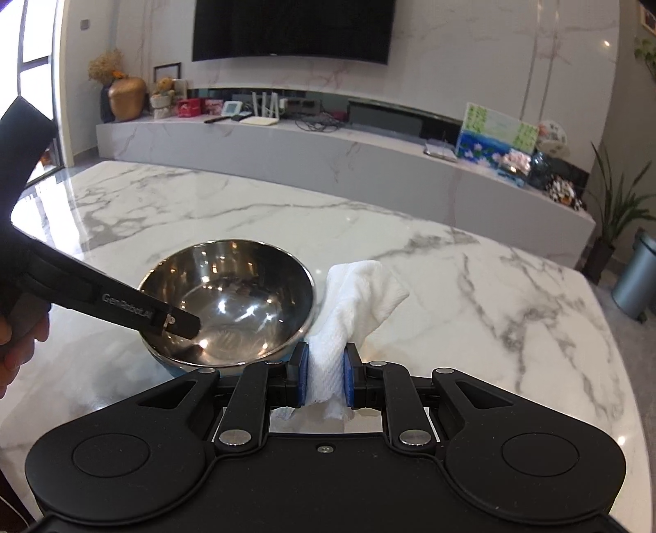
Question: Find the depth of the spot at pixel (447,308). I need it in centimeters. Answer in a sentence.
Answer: Seen from the camera, the spot at pixel (447,308) lies at a depth of 32.0 cm.

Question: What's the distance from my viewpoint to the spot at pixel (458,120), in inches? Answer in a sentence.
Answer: Measured from the camera, the spot at pixel (458,120) is 51.4 in away.

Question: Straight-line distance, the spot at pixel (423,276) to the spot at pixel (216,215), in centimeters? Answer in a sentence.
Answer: The actual distance between the spot at pixel (423,276) and the spot at pixel (216,215) is close to 30.4 cm.

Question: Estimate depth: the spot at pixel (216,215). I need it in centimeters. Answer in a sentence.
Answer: In camera coordinates, the spot at pixel (216,215) has a depth of 43.2 cm.

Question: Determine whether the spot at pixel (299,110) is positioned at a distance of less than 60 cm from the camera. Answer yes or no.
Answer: No

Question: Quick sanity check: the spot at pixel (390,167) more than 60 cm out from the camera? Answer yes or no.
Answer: Yes

